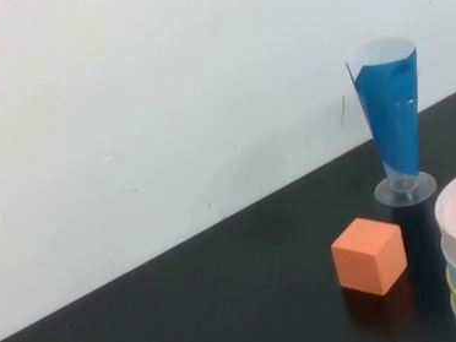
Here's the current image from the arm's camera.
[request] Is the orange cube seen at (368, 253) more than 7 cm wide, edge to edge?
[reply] Nope.
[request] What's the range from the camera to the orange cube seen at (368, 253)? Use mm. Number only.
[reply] 493
